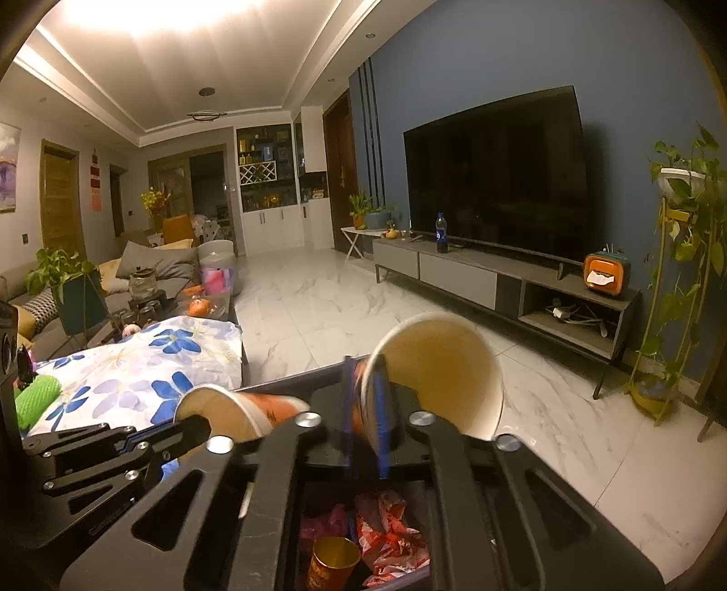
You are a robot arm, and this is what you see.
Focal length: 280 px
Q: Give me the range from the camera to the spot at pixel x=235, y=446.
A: ~0.07 m
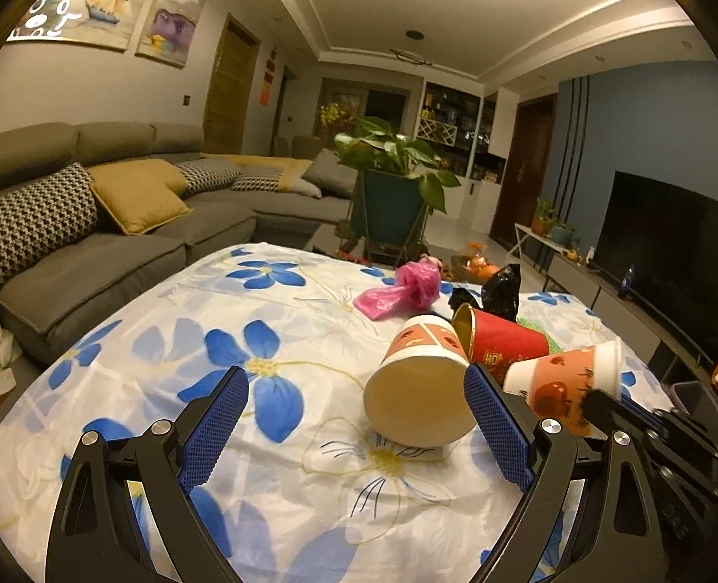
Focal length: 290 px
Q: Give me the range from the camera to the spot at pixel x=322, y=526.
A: ~0.11 m
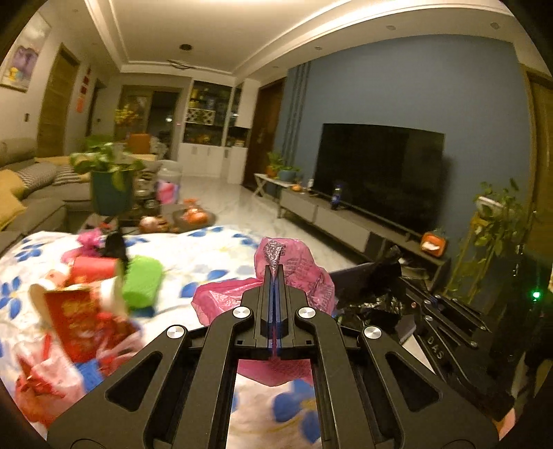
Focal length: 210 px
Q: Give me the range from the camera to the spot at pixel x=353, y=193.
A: ~1.94 m
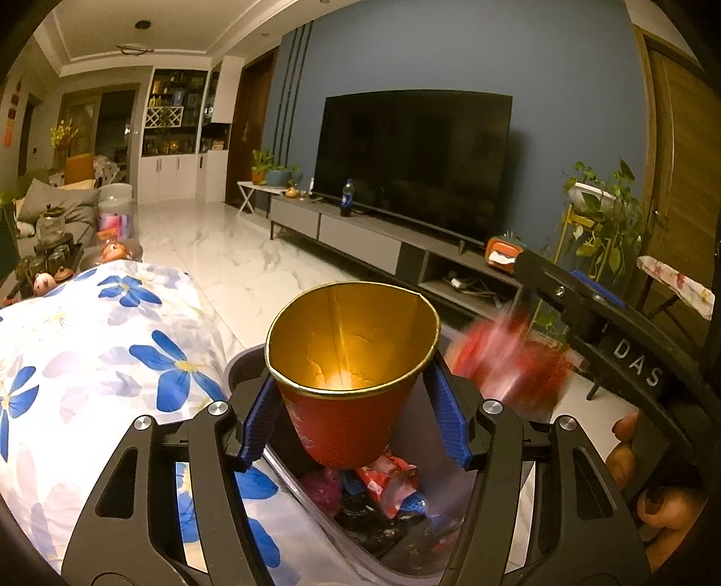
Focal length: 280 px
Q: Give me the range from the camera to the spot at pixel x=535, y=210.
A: ~1.20 m
